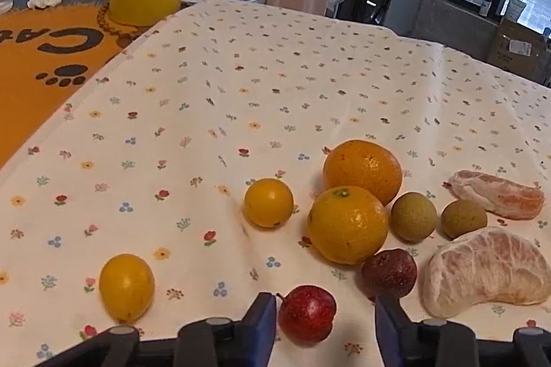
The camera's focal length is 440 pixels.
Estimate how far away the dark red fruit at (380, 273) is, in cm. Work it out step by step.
Actual span ≈ 2.7 cm
Opposite edges: (360, 273), (417, 273)
Span in the image = 417 − 360 = 57 px
Depth = focal length × actual span / span in the image = 440 × 2.7 / 57 = 20.8 cm
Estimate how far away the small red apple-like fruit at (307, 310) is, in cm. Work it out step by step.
Actual span ≈ 2.5 cm
Opposite edges: (299, 343), (313, 286)
Span in the image = √((313 − 299)² + (343 − 286)²) = 59 px
Depth = focal length × actual span / span in the image = 440 × 2.5 / 59 = 18.6 cm
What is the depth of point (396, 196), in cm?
24.8
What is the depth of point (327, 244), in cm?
20.9
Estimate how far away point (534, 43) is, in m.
2.242
